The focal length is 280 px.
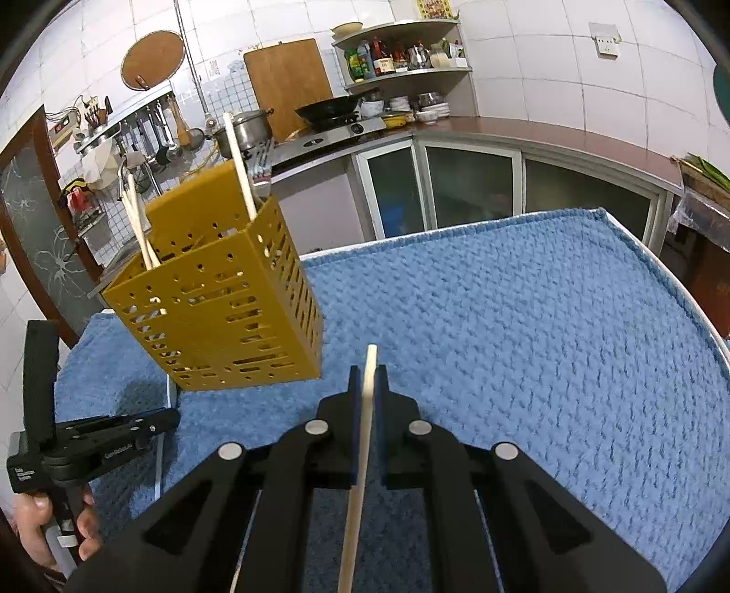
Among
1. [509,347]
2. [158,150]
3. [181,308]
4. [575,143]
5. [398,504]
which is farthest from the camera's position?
[158,150]

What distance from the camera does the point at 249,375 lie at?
20.9 centimetres

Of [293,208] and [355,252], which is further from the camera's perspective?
[293,208]

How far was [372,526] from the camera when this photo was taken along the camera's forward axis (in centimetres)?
12.0

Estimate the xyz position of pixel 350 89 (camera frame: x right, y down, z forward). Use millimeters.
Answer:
(-93, -1261, 1343)

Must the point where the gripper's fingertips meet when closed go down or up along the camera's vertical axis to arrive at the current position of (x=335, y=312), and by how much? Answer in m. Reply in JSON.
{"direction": "up", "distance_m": 0.024}

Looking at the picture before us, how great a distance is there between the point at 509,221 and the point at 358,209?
977 millimetres

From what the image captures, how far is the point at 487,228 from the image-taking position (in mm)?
319

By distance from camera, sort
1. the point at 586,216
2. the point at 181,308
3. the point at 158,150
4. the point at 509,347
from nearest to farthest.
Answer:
the point at 181,308 → the point at 509,347 → the point at 586,216 → the point at 158,150

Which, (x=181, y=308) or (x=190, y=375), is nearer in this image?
(x=181, y=308)

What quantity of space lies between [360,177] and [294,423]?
1076 millimetres

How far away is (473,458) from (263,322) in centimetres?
15.2

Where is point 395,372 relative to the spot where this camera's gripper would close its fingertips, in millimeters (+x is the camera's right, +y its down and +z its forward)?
(21, 17, 72)

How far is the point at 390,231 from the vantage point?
4.298 ft

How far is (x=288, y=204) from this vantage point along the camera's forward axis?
103.7 cm

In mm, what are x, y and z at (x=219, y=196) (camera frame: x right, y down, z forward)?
(-116, -82, 190)

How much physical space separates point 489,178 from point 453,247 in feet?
2.659

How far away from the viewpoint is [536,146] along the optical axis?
2.126ft

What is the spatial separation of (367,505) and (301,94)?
1694 millimetres

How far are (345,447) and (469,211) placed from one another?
48.37 inches

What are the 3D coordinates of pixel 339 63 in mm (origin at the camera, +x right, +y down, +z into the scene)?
(-160, -1404, 1228)

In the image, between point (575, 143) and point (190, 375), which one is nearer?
point (190, 375)

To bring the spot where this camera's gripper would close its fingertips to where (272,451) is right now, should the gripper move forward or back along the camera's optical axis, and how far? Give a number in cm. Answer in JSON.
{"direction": "back", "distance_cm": 6.7}

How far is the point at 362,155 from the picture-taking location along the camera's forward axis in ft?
3.393

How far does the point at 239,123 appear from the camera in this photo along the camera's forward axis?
87.3cm

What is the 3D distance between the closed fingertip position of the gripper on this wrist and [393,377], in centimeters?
7.5

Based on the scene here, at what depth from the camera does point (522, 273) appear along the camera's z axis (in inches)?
9.77
